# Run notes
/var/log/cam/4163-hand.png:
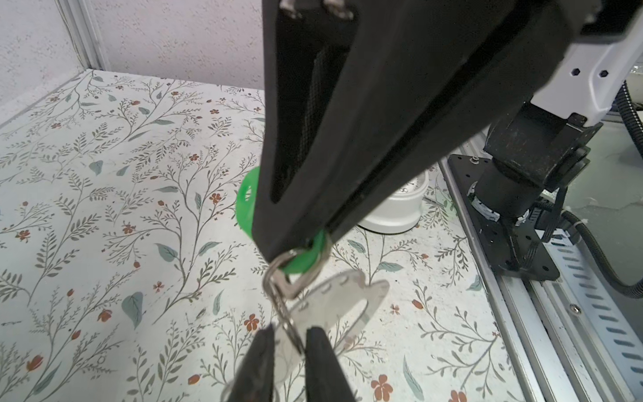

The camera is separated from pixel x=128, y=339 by 26.0 centimetres.
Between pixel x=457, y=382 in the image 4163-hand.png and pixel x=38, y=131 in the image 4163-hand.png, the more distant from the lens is pixel x=38, y=131 in the image 4163-hand.png.
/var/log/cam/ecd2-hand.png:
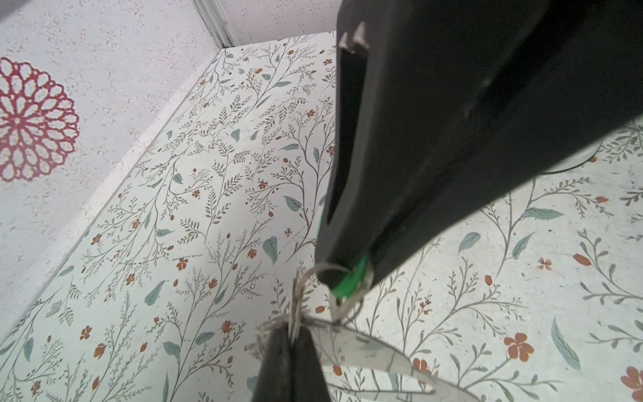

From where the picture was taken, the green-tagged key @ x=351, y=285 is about 8.1 centimetres away.
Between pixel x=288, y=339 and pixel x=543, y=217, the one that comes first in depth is pixel x=288, y=339.
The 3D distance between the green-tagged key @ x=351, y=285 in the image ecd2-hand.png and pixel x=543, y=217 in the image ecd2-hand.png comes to 28.6 centimetres.
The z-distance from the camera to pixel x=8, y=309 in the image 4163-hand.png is 25.7 centimetres.
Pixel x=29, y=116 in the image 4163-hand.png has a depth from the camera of 44.5 centimetres.
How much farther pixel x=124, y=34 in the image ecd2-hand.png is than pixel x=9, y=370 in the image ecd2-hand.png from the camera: 15.8 centimetres.
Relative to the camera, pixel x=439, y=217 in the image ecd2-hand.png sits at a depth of 6.8 centimetres.
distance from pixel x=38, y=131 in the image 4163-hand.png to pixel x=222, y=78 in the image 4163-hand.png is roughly 35.3 centimetres
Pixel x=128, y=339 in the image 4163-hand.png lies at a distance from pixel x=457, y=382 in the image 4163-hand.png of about 29.1 centimetres.
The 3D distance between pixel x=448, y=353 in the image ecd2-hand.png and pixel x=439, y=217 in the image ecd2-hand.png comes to 23.1 centimetres.
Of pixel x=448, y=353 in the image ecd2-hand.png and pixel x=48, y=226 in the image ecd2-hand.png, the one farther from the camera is pixel x=48, y=226 in the image ecd2-hand.png.
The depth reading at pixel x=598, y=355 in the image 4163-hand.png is 32.0 centimetres.
